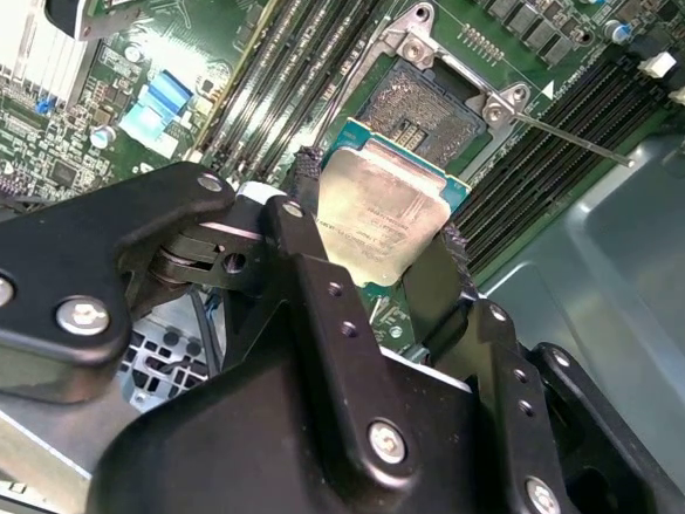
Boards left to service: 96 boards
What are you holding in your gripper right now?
I'm holding a computer processor with a silvery metal lid.
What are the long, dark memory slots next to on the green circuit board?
They are next to the processor socket, on both sides of it.
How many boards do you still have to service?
96 boards
Measure the cpu at (378, 189) to the spot at (254, 268), straight line.
about 51 mm
How far is the cpu at (378, 189) from where the picture was taken?
about 140 mm
How far does the spot at (611, 488) sit from the spot at (566, 281)?
about 145 mm
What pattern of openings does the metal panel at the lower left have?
A grid of small holes
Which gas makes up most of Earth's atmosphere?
Nitrogen
